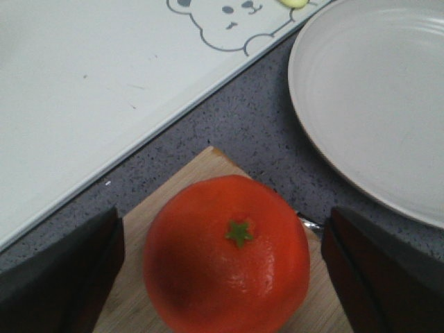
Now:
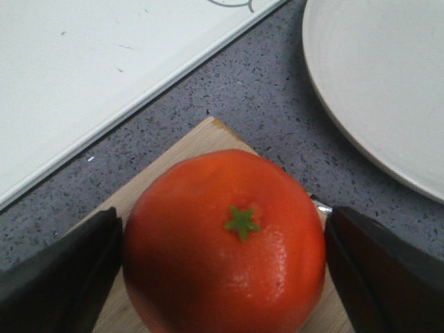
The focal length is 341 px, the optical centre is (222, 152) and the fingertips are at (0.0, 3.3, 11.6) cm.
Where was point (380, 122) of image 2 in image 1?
[359, 149]
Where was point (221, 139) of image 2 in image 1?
[220, 165]
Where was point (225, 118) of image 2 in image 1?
[223, 146]
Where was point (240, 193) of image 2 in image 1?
[238, 210]
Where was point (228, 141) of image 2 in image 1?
[226, 166]
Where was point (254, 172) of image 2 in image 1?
[250, 194]
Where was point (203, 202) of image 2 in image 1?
[208, 217]
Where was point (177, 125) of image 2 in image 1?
[182, 153]
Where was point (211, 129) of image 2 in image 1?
[211, 156]
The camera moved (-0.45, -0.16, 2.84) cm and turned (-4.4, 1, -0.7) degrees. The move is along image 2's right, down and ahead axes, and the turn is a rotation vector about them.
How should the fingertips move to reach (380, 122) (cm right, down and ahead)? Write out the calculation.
Same point in image 1: (359, 149)
Lens distortion: small
Corrected for the turn = (359, 149) rotated by (4.4, -1, 0.7) degrees = (353, 124)
Disparity in x = 353 - 380 = -27 px
Pixels from centre = 353 - 222 = 131 px
Depth = (focal length * move right - pixels from centre * move ahead) / disparity = (341 * (-0.45) - 131 * 2.84) / (-27) = (-153.45 - 372.04) / (-27) = -525.49 / (-27) = 19.5 cm
Right of the camera = (x - centre x) * depth / focal length = (380 - 222) * 19.5 / 341 = 9.0 cm
Down from the camera = (y - centre y) * depth / focal length = (122 - 152) * 19.5 / 341 = -1.7 cm
From the fingertips = (right, down, depth) - fingertips = (9.0, -1.7, 19.5) - (0.0, 3.3, 11.6) = (9.0, -5.0, 7.9) cm
Would closing now pinch that exact spot? no
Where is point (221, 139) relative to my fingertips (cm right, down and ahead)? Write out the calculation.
Same point in image 1: (220, 165)
Lens distortion: small
Corrected for the turn = (220, 165) rotated by (4.4, -1, 0.7) degrees = (214, 139)
Disparity in x = 214 - 221 = -7 px, too small to triangulate
Depth by eye ≈ 16.8 cm
Right of the camera = (x - centre x) * depth / focal length = (221 - 222) * 16.8 / 341 = 0.0 cm
Down from the camera = (y - centre y) * depth / focal length = (139 - 152) * 16.8 / 341 = -0.6 cm
From the fingertips = (right, down, depth) - fingertips = (0.0, -0.6, 16.8) - (0.0, 3.3, 11.6) = (0.0, -3.9, 5.2) cm
Would closing now pinch that exact spot? no
